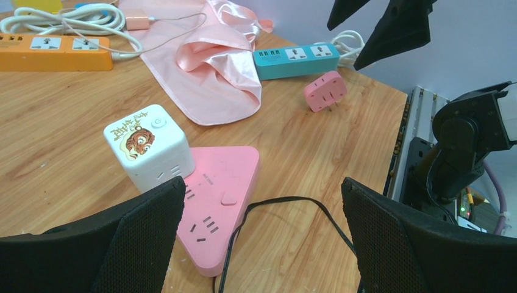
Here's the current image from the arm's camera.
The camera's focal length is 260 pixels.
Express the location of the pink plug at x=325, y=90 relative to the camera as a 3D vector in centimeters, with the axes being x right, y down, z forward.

(9.9, -9.3, 41.6)

